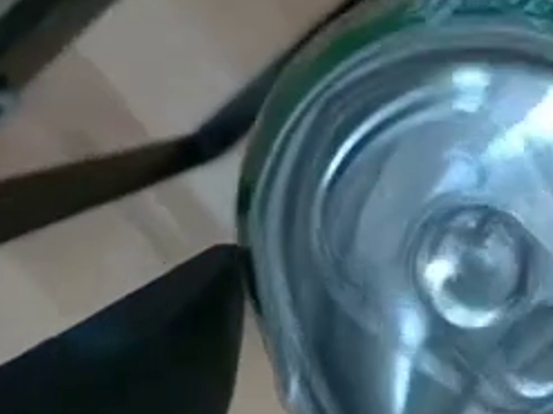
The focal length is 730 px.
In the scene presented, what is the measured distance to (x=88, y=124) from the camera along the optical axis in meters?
0.207

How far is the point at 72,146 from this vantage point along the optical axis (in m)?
0.209

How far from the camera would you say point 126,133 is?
0.673 feet

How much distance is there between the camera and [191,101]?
19.9cm

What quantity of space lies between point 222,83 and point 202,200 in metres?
0.032

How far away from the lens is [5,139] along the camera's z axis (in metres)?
0.213

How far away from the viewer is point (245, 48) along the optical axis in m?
0.193

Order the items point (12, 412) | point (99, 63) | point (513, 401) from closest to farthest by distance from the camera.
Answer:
point (12, 412), point (513, 401), point (99, 63)

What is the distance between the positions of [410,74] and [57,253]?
15.5cm

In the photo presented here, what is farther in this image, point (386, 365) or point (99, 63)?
point (99, 63)

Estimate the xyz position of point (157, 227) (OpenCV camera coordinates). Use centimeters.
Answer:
(-3.1, 0.5, 21.0)

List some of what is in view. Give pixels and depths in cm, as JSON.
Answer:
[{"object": "green can", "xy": [473, 269], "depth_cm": 8.9}]

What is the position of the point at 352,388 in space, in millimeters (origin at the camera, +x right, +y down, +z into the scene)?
(10, 23, 96)

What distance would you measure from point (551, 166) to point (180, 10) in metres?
0.132

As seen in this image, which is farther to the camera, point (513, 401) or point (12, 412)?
point (513, 401)

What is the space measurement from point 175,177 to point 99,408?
13.7cm

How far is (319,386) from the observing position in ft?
0.318

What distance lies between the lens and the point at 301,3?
187 millimetres
